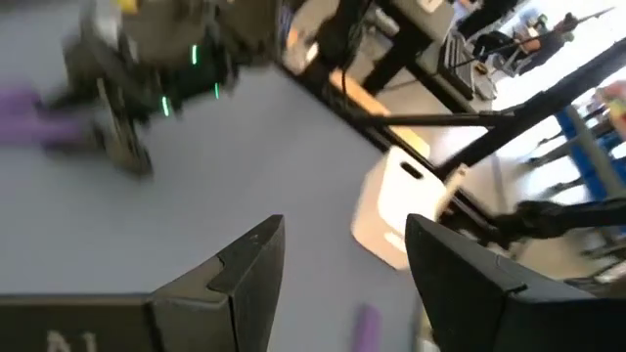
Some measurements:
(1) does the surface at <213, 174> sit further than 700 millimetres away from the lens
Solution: Nope.
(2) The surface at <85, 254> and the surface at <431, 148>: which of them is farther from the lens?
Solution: The surface at <431, 148>.
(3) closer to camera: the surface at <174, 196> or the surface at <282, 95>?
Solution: The surface at <174, 196>.
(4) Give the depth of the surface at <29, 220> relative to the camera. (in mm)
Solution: 296 millimetres.
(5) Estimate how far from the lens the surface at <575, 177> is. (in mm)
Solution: 3552 millimetres.
